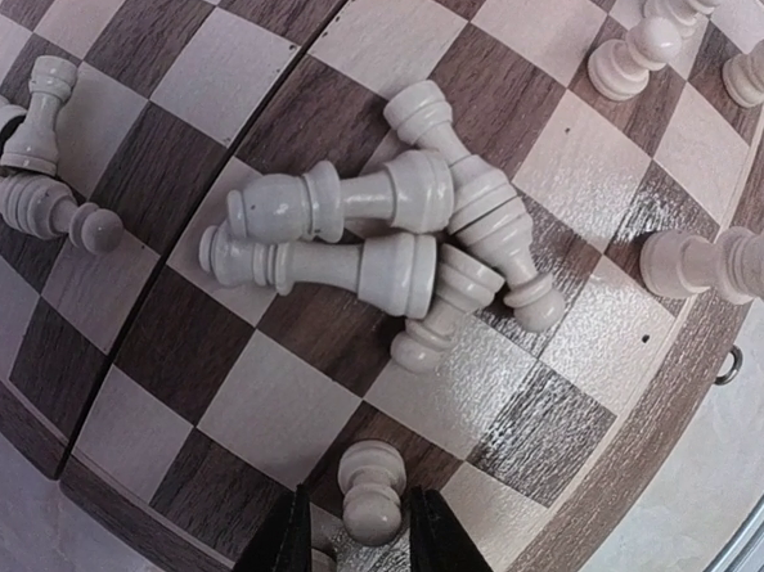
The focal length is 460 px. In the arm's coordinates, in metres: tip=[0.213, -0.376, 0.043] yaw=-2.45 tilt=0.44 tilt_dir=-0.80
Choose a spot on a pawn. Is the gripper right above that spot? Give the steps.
Pawn: pixel (371, 469)
Where the gripper would land: (359, 509)
Offset right in the picture ≈ 0.003 m
Offset up in the picture ≈ 0.009 m
Picture right, in the arm's axes = (cos(yaw), sin(yaw)) = (cos(-2.45), sin(-2.45)) = (-0.770, -0.638)
Picture up, in the arm's axes = (-sin(yaw), cos(yaw)) = (0.638, -0.770)
Move = offset right * picture right + offset up * picture up = 0.003 * (-0.770, -0.638) + 0.009 * (0.638, -0.770) = (0.003, -0.009) m
Goal = tip + move = (0.213, -0.376) + (0.003, -0.009) = (0.216, -0.385) m
Distance to move = sqrt(0.003^2 + (-0.009)^2) = 0.009 m
Lined up (within 0.02 m)? 0.009 < 0.02, so yes
